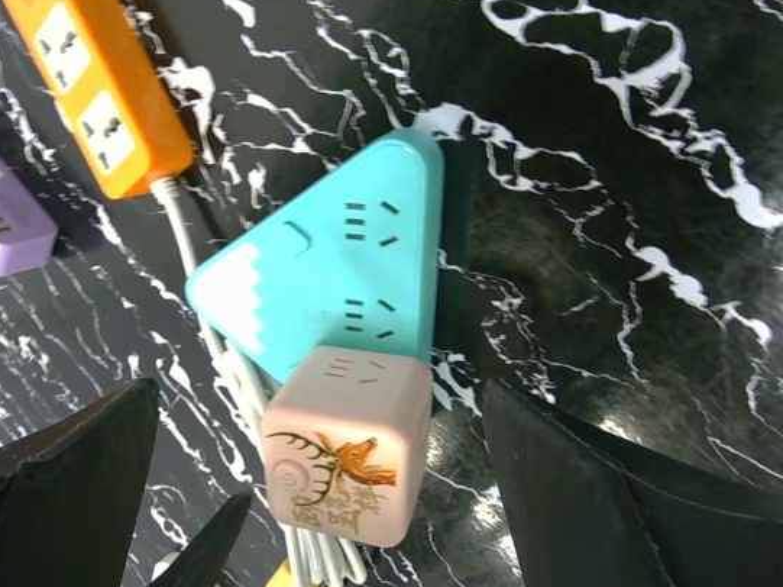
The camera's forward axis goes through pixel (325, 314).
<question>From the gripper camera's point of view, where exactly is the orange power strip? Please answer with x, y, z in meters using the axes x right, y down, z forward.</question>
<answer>[-0.123, -0.127, 0.292]</answer>
